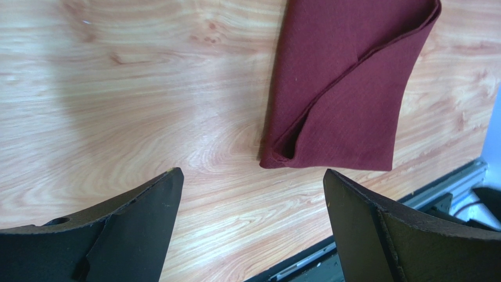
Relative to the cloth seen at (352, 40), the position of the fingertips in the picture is lower.
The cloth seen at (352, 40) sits 0.229 m from the gripper's fingertips.
